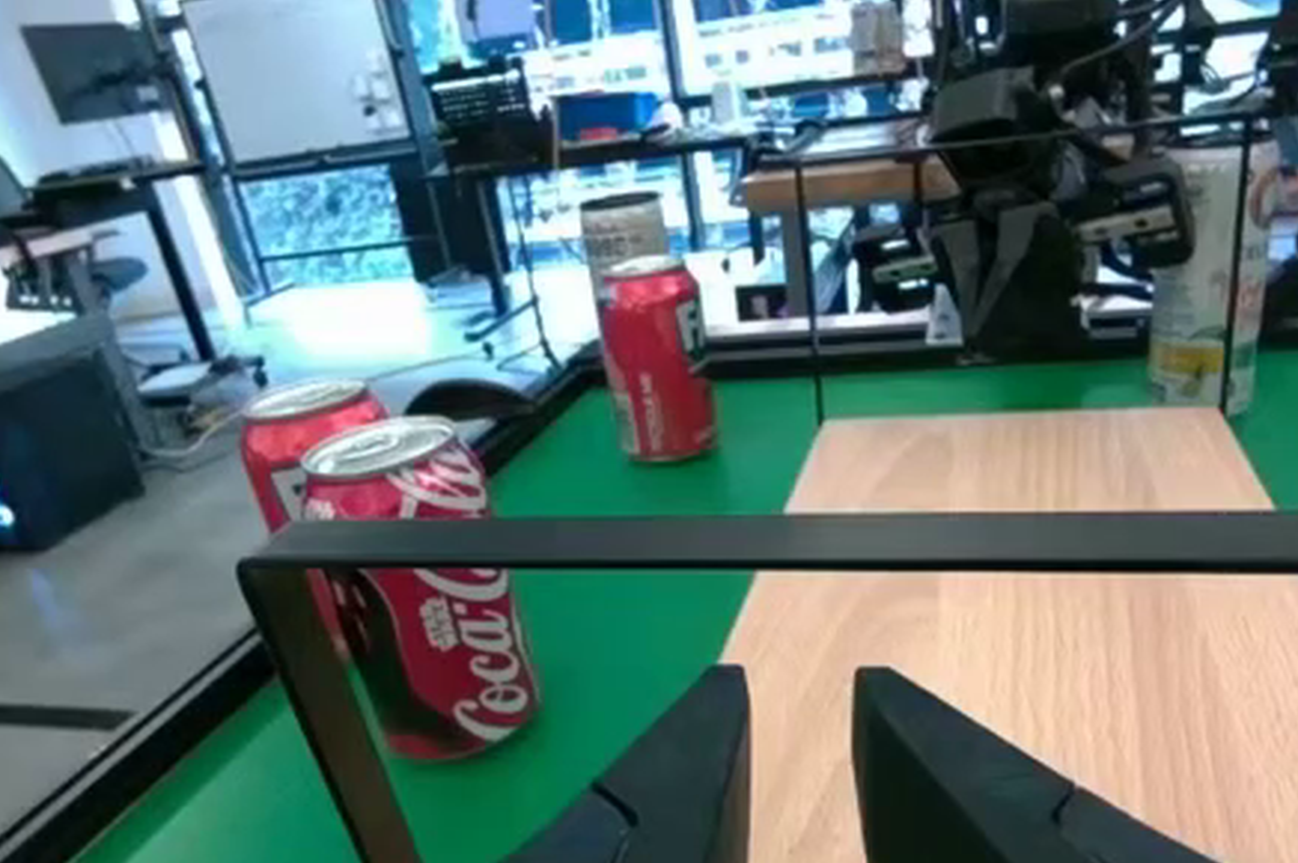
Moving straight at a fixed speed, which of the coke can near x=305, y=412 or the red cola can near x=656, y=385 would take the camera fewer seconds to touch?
The coke can
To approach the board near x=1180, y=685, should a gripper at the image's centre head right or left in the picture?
Right
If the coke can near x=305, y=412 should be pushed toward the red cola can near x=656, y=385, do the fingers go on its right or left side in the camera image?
Left
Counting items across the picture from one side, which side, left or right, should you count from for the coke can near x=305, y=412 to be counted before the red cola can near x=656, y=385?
Left
